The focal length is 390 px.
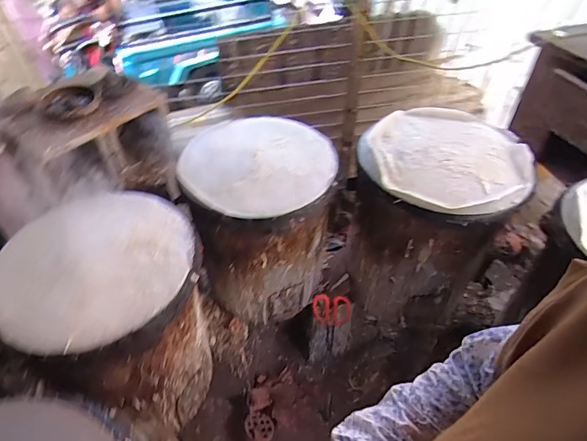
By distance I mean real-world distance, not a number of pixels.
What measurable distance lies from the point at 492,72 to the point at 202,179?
1.53 m

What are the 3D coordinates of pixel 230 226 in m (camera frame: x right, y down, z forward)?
(-0.133, 0.013, 0.812)

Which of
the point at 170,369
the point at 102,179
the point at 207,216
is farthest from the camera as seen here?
the point at 102,179

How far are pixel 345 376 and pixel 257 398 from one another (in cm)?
33.6

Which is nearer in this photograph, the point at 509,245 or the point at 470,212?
the point at 470,212

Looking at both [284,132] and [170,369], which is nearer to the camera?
[170,369]

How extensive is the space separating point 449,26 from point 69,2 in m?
1.85

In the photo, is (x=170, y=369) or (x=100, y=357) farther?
(x=170, y=369)

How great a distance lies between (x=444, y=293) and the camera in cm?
106.3

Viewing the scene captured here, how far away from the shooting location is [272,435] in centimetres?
126.1

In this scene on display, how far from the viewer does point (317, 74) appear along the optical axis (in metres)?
1.56

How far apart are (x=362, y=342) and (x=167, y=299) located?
1046mm

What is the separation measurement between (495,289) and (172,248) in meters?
1.33

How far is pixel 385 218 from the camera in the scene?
36.65 inches

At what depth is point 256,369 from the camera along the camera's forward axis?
1.43m

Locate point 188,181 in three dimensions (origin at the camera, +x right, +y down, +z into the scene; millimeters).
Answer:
(-236, -87, 869)

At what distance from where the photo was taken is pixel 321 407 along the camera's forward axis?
1.37 m

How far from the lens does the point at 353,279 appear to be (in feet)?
4.02

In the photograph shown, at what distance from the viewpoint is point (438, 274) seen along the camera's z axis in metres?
1.01

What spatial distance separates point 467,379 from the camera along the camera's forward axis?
16.38 inches

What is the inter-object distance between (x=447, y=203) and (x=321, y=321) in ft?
1.94

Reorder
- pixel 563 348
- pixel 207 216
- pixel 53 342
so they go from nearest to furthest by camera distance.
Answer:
pixel 563 348, pixel 53 342, pixel 207 216

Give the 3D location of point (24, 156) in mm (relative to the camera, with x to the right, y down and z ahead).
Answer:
(-679, -161, 939)
